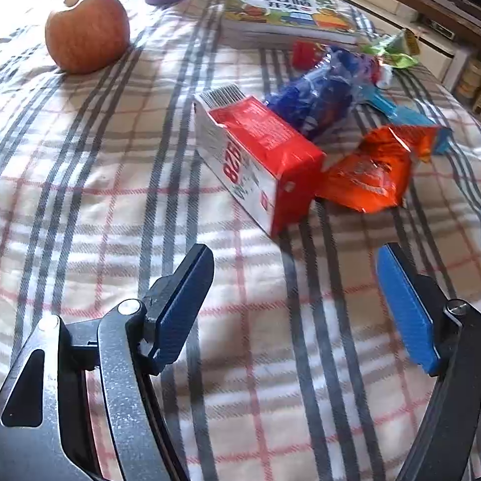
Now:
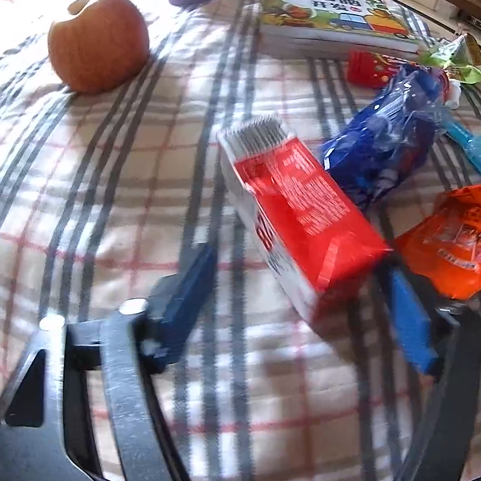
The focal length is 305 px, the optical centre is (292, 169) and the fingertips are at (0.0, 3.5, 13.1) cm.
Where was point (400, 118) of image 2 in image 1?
[320, 81]
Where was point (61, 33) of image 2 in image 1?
[59, 21]
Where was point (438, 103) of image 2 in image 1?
[360, 76]
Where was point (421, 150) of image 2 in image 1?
[340, 108]
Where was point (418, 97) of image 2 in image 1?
[337, 67]
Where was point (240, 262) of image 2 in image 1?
[196, 188]
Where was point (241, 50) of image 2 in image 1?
[205, 41]
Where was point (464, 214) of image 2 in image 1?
[373, 153]
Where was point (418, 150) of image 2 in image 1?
[337, 107]
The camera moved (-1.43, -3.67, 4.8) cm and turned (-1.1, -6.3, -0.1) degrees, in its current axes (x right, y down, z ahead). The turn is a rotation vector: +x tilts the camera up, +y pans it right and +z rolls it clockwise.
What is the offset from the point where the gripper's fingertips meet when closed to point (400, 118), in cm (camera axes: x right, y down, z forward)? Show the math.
Same point in image 1: (320, 81)
Lens distortion: too large to triangulate
Estimated depth ≈ 14.6 cm
Right of the camera ≈ 5.5 cm
Down from the camera ≈ -2.6 cm
From the fingertips = (right, down, depth) - fingertips = (5.5, -2.6, 14.6) - (0.0, 3.5, 13.1) = (5.5, -6.1, 1.5) cm
Would the fingertips close on that exact spot? no
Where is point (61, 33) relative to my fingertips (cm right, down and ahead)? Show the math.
Same point in image 1: (59, 21)
Lens distortion: too large to triangulate
Estimated depth ≈ 16.8 cm
Right of the camera ≈ -18.0 cm
Down from the camera ≈ -10.6 cm
From the fingertips = (right, down, depth) - fingertips = (-18.0, -10.6, 16.8) - (0.0, 3.5, 13.1) = (-18.0, -14.1, 3.7) cm
Would the fingertips close on that exact spot? no
